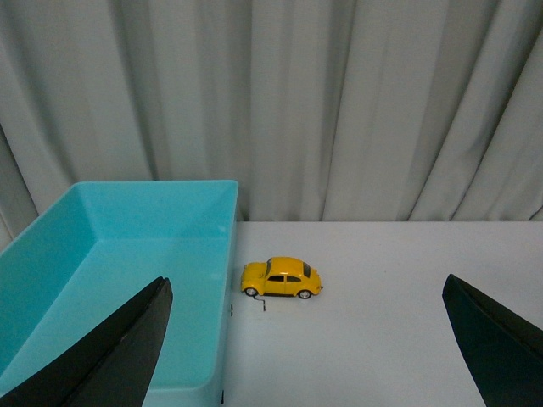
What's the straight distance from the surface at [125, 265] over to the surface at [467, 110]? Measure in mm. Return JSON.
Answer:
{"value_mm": 541}
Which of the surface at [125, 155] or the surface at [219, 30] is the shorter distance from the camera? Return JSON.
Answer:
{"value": "surface at [219, 30]"}
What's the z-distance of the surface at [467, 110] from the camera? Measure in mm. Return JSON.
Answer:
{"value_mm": 474}
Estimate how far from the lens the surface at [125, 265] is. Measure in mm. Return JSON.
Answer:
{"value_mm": 496}
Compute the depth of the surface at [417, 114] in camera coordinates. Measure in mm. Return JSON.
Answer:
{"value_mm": 475}
